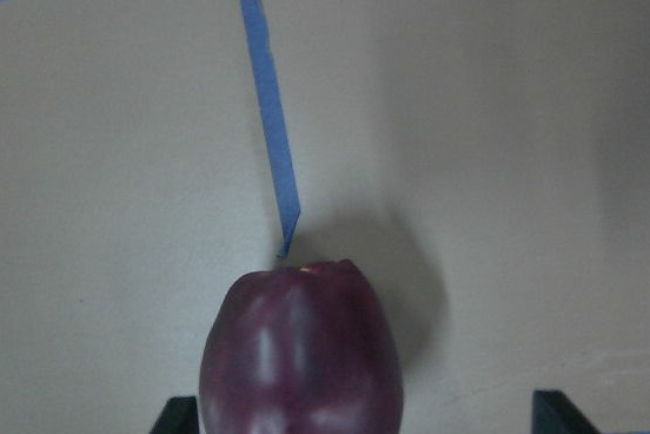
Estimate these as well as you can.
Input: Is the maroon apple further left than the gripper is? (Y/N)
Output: Y
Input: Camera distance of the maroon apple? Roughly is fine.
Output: Approximately 8 inches
